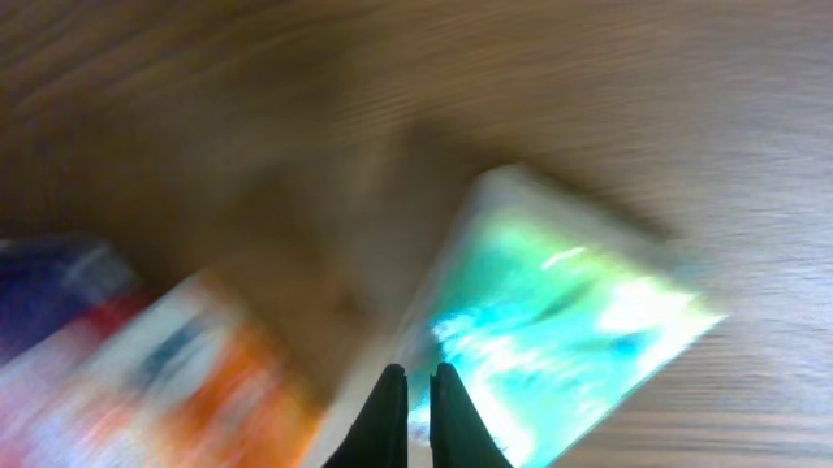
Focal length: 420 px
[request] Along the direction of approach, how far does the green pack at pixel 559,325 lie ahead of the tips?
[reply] 0.8 cm.
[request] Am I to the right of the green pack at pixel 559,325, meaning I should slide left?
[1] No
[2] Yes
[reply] 1
